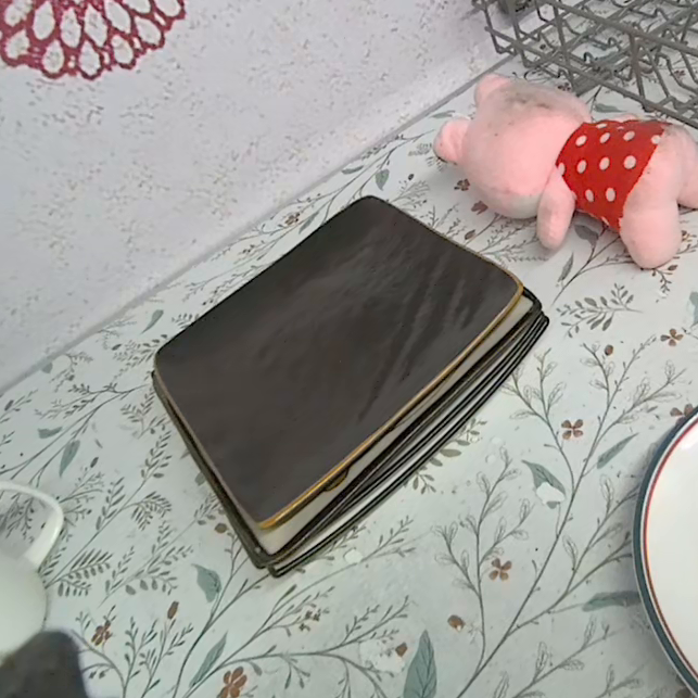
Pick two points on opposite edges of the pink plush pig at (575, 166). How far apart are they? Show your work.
Real size ≈ 9.1 cm
Edges: (550, 247), (591, 117)
Size in the image = √((591 − 550)² + (247 − 117)²) = 136 px
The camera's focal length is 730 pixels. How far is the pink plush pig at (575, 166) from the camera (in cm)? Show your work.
Depth = focal length × real size ÷ size in the image = 730 × 9.1 ÷ 136 = 48.8 cm
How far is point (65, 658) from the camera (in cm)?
8.7
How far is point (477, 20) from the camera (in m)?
0.807
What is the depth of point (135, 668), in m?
0.413
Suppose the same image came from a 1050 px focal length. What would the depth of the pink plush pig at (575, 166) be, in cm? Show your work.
Depth = focal length × real size ÷ size in the image = 1050 × 9.1 ÷ 136 = 70.3 cm
